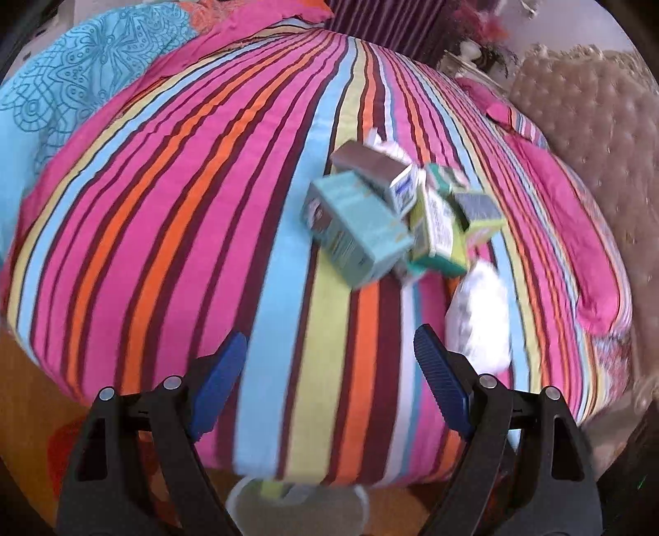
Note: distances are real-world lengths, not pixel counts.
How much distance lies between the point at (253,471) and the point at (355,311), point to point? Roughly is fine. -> 15 cm.
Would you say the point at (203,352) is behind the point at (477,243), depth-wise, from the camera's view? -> No.
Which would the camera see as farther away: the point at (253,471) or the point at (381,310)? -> The point at (381,310).
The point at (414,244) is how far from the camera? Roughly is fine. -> 21 cm.
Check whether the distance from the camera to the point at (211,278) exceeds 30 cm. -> No.
